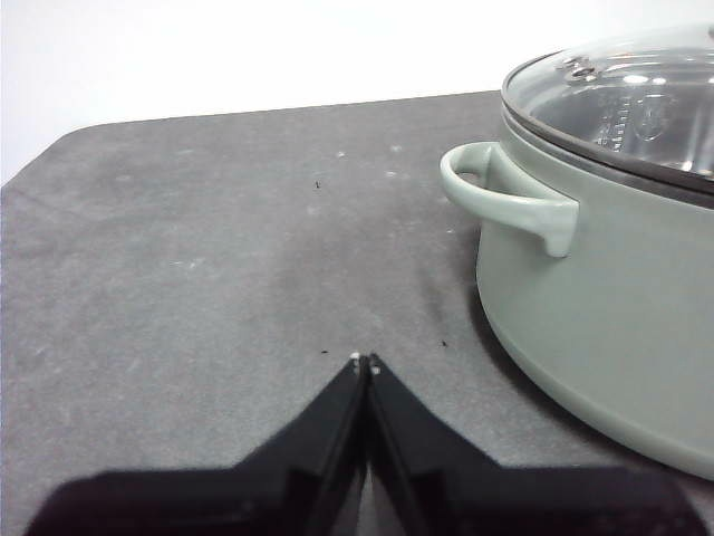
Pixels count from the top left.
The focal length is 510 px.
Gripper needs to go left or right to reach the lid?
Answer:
right
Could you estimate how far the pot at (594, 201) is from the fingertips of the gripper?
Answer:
0.113 meters
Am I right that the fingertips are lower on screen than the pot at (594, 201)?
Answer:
yes
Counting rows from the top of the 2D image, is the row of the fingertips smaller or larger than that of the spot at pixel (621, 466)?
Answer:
smaller
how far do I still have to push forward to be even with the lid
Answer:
0.214 meters
